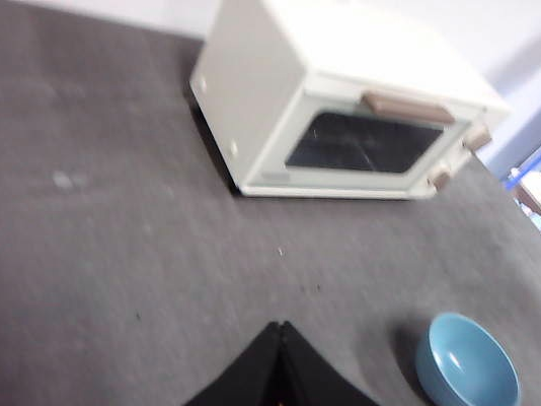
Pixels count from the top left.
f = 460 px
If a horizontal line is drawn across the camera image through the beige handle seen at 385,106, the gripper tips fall below it.
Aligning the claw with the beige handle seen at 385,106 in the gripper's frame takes 107 mm right and 39 mm up.
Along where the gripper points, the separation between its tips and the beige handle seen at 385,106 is 383 mm.
